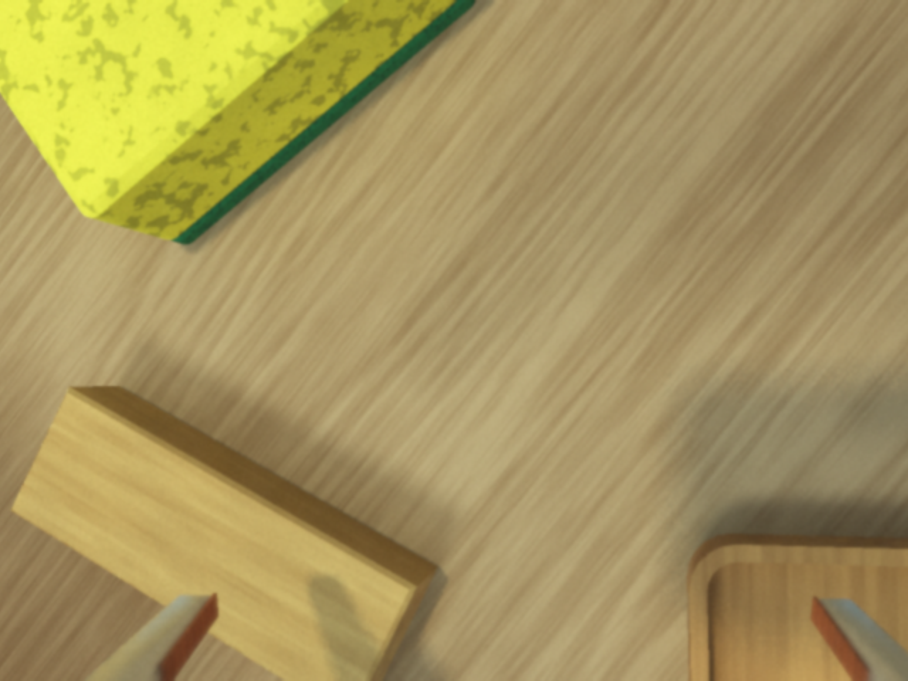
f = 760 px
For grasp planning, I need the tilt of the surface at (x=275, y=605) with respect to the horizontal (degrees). Approx. 0 deg
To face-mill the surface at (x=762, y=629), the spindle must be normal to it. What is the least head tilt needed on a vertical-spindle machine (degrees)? Approx. 0 deg
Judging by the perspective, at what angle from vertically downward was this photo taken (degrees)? Approx. 14 deg
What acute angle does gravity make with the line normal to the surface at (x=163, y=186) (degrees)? Approx. 90 deg
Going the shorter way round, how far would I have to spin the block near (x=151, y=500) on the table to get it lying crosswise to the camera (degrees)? Approx. 27 deg
